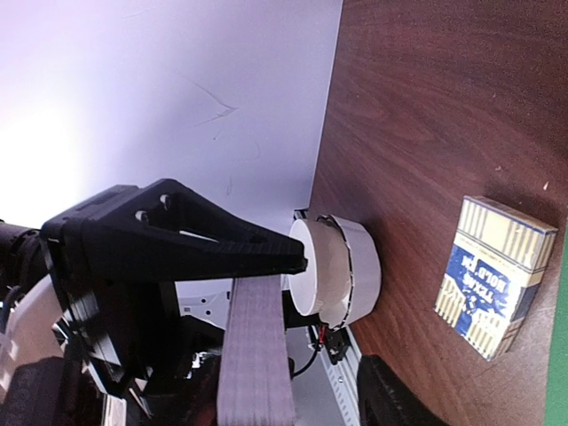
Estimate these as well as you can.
Find the distance between the spot at (303, 240) and the camera. [centimetres] -> 33 cm
From the camera's point of view, is the spot at (221, 64) more than 30 cm away? Write 1 for yes and 0 for no. -> 1
What's the range from the camera to the spot at (423, 90), in centimetres? -> 23 cm
Depth-wise, the spot at (124, 171) or the spot at (466, 124): which comes first? -> the spot at (466, 124)
How far from the camera would you say the spot at (490, 203) is, in centimetres? -> 16 cm
I want to know how far the spot at (111, 19) is from the camera. [centimetres] -> 35 cm
